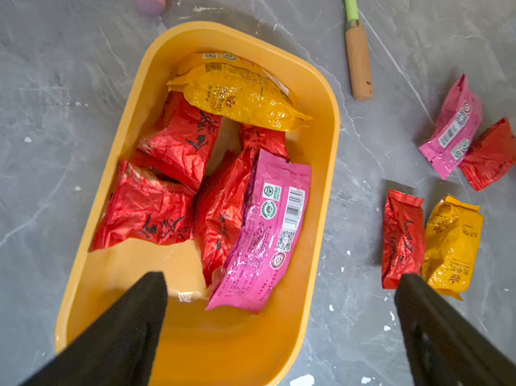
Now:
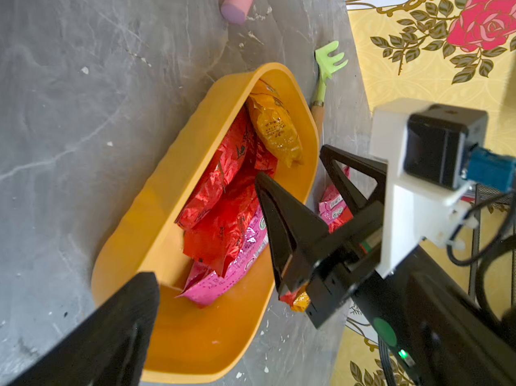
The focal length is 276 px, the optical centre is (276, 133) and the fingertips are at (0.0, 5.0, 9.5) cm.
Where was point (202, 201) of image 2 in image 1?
[136, 216]
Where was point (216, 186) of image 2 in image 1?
[154, 194]
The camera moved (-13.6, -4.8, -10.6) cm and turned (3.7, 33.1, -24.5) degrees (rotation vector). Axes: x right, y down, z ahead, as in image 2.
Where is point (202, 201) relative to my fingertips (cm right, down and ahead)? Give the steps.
In image 1: (136, 216)
Lens distortion: small
Corrected for the turn = (136, 216) rotated by (-3.7, -33.1, 24.5) degrees = (-270, 137)
Disparity in x = -270 − 202 = -472 px
Pixels from centre = -270 − 276 = -546 px
Depth = (focal length × move right − pixels from centre × move ahead) ÷ disparity = (276 × (-13.6) − (-546) × (-10.6)) ÷ (-472) = (-3753.6 − 5787.6) ÷ (-472) = -9541.2 ÷ (-472) = 20.2 cm
Right of the camera ≈ -5.4 cm
Down from the camera ≈ 4.7 cm
From the fingertips = (right, down, depth) − fingertips = (-5.4, 4.7, 20.2) − (0.0, 5.0, 9.5) = (-5.4, -0.3, 10.7) cm
Between the fingers? no
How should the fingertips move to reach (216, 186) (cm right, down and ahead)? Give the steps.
In image 1: (154, 194)
Lens distortion: small
Corrected for the turn = (154, 194) rotated by (-3.7, -33.1, 24.5) degrees = (-187, 114)
Disparity in x = -187 − 216 = -403 px
Pixels from centre = -187 − 276 = -463 px
Depth = (focal length × move right − pixels from centre × move ahead) ÷ disparity = (276 × (-13.6) − (-463) × (-10.6)) ÷ (-403) = (-3753.6 − 4907.8) ÷ (-403) = -8661.4 ÷ (-403) = 21.5 cm
Right of the camera ≈ -4.7 cm
Down from the camera ≈ 3.9 cm
From the fingertips = (right, down, depth) − fingertips = (-4.7, 3.9, 21.5) − (0.0, 5.0, 9.5) = (-4.7, -1.1, 12.0) cm
Between the fingers? no
